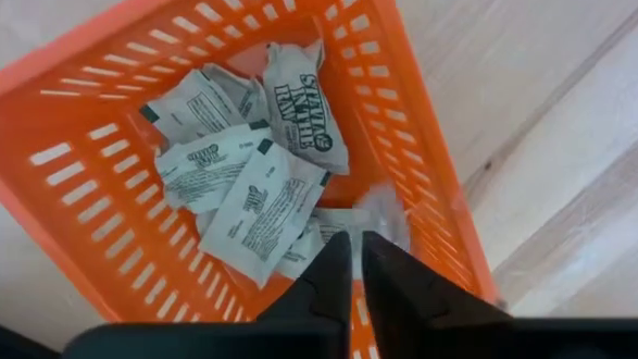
distance from camera to pixel 50,150	10.7 centimeters
closer one (pixel 384,44, pixel 205,238)	pixel 384,44
pixel 128,163 range from camera	13.4 centimeters
estimated depth of pixel 603,128	15.6 centimeters
pixel 525,149 distance from lens	15.7 centimeters
pixel 489,122 depth	15.2 centimeters
pixel 489,122 / pixel 603,128 distance	5.4 centimeters
